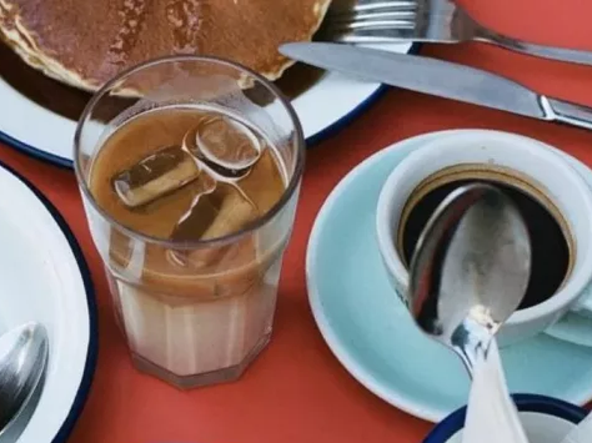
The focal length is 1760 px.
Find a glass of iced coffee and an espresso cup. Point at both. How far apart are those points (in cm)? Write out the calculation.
Glass of iced coffee: at (190, 211), depth ≈ 67.0 cm
Espresso cup: at (546, 220), depth ≈ 68.9 cm
Gap across the image ≈ 14.0 cm
Depth gap = 68.9 - 67.0 = 1.9 cm
Total distance = √(gap across the image² + depth gap²) = √(14.0² + 1.9²) = 14.1 cm
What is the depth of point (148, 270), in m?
0.662
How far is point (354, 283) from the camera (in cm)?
72.1
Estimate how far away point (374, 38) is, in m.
0.779
